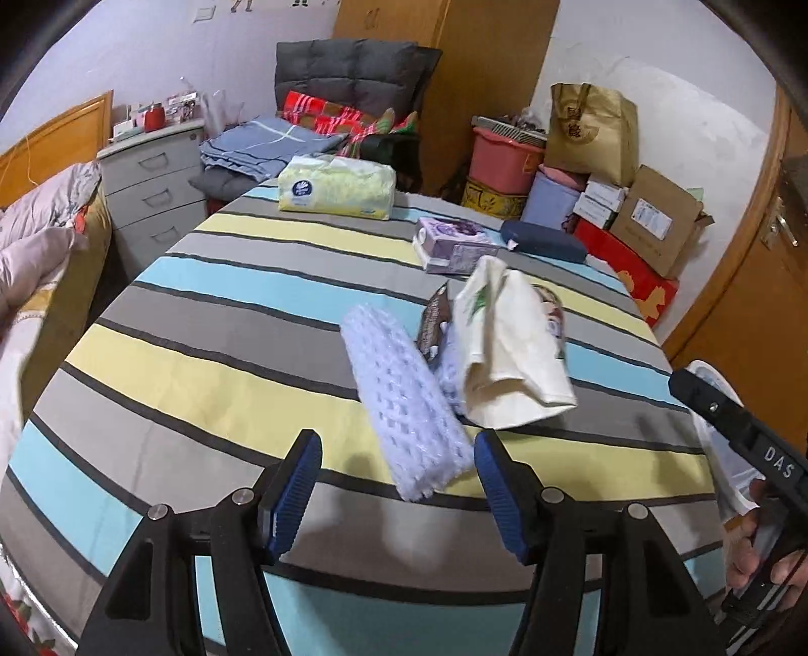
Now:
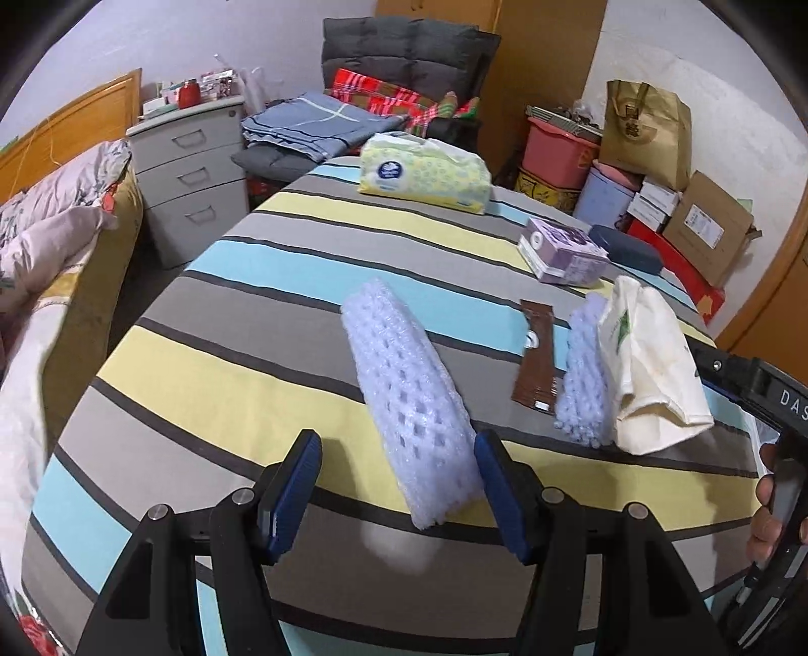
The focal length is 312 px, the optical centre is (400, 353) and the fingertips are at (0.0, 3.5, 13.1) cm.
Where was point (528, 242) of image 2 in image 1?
[417, 239]
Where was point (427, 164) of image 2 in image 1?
[332, 180]
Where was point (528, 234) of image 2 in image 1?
[418, 231]
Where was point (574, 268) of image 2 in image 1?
[459, 256]
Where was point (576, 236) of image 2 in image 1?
[466, 228]
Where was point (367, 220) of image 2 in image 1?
[278, 233]
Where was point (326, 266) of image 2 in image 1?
[236, 272]
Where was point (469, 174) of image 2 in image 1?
[370, 185]
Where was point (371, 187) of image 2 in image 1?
[288, 205]
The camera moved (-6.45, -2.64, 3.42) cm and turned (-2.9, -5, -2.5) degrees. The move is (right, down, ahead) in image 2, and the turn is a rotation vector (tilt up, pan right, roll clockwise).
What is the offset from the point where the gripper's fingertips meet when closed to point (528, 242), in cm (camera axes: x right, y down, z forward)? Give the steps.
Match in image 1: (417, 239)
Lens distortion: too large to triangulate
Depth ≈ 24.4 cm
Right of the camera ≈ 11.2 cm
Down from the camera ≈ -9.7 cm
Offset = (right, down, depth) − fingertips = (11.2, -9.7, 24.4) − (0.0, 3.5, 13.1) = (11.2, -13.2, 11.3) cm
Would the fingertips close on that exact spot? no
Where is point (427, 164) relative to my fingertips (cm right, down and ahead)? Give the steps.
Match in image 1: (332, 180)
Lens distortion: too large to triangulate
Depth ≈ 25.8 cm
Right of the camera ≈ 2.5 cm
Down from the camera ≈ -18.1 cm
Offset = (right, down, depth) − fingertips = (2.5, -18.1, 25.8) − (0.0, 3.5, 13.1) = (2.5, -21.6, 12.7) cm
Would the fingertips close on that exact spot? no
